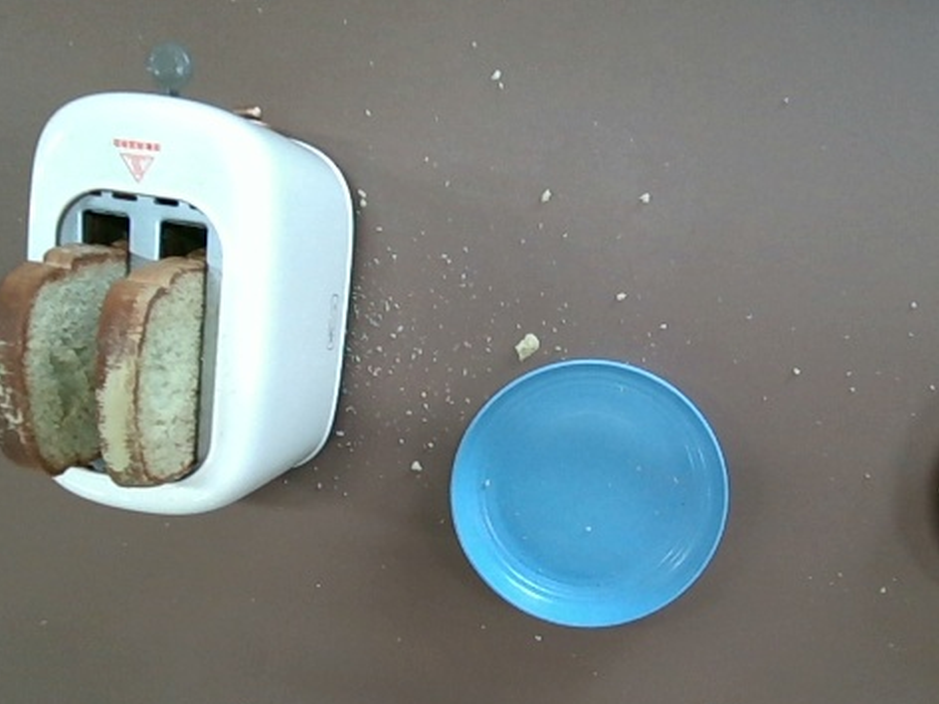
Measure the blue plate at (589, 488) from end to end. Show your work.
True span: about 19.7 cm
Endpoints: (452, 493), (727, 493)
Span in pixels = 727 - 452 = 275 px
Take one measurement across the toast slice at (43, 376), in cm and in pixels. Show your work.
True span: about 10.7 cm
Endpoints: (30, 466), (64, 244)
Span in pixels = sqrt((64 - 30)^2 + (466 - 244)^2) = 225 px
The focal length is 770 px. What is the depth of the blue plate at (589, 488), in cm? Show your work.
Distance = focal length * true span / span in pixels = 770 * 19.7 / 275 = 55.2 cm
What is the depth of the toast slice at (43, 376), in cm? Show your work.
Distance = focal length * true span / span in pixels = 770 * 10.7 / 225 = 36.6 cm
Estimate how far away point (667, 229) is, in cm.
53.7
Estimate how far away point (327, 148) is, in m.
0.536
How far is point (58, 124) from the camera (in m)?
0.386
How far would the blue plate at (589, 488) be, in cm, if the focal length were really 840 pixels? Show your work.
Distance = focal length * true span / span in pixels = 840 * 19.7 / 275 = 60.2 cm
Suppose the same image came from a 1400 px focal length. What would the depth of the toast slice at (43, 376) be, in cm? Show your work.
Distance = focal length * true span / span in pixels = 1400 * 10.7 / 225 = 66.6 cm
